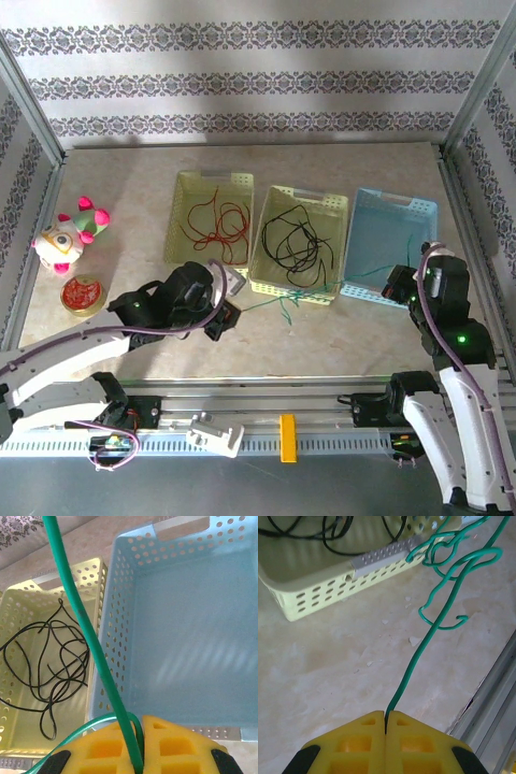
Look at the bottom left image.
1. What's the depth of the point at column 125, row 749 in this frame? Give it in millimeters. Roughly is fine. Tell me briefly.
Around 63 mm.
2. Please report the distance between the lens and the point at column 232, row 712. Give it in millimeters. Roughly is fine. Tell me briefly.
Around 240 mm.
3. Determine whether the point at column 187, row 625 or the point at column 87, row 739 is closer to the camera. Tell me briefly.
The point at column 87, row 739.
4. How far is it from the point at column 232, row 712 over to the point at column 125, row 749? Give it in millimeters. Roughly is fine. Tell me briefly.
Close to 220 mm.
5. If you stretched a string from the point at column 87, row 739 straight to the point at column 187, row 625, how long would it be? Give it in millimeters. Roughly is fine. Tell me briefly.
The distance is about 267 mm.
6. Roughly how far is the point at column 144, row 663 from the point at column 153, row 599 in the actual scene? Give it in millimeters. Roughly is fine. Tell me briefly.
That's roughly 114 mm.
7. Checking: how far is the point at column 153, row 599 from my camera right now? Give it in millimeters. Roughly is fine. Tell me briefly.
353 mm, roughly.
